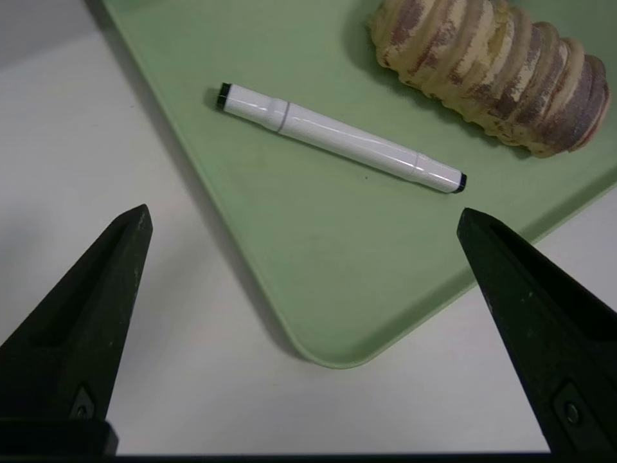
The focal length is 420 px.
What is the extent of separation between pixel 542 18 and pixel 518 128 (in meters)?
0.11

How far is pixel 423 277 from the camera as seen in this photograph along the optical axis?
254 millimetres

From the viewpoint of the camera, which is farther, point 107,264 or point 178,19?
point 178,19

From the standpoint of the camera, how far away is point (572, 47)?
254mm

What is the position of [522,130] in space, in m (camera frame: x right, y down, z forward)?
(0.126, -0.060, 0.257)

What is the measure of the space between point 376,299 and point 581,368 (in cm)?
16.6

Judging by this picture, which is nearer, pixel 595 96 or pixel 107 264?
pixel 107 264

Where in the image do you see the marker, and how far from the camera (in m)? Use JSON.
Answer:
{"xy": [340, 137], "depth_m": 0.233}

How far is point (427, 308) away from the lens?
24.9cm

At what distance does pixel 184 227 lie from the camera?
0.710ft

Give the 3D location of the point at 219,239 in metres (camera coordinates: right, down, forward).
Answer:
(-0.049, 0.004, 0.222)

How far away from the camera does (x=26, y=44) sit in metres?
0.20

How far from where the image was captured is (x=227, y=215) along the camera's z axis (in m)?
0.21

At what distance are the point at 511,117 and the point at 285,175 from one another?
13.7 cm

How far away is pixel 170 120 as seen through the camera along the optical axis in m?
0.21

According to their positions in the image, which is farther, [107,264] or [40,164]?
[40,164]

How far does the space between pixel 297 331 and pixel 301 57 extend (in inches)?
6.23

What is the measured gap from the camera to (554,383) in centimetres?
8.6
